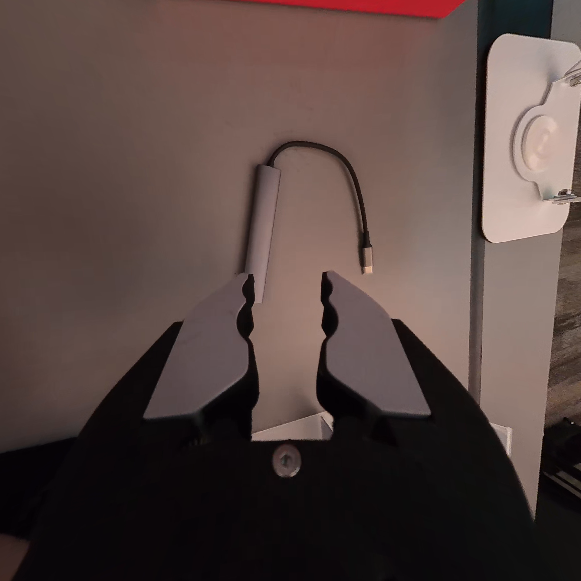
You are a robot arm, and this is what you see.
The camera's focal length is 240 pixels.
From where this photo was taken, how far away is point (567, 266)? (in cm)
154.0 cm
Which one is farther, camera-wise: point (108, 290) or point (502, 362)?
Point (502, 362)
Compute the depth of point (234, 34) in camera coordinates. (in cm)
19.5 cm
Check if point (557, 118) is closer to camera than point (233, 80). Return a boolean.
False
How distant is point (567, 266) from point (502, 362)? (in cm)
187.4 cm
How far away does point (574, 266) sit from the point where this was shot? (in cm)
156.6 cm
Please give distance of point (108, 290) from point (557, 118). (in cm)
53.9 cm
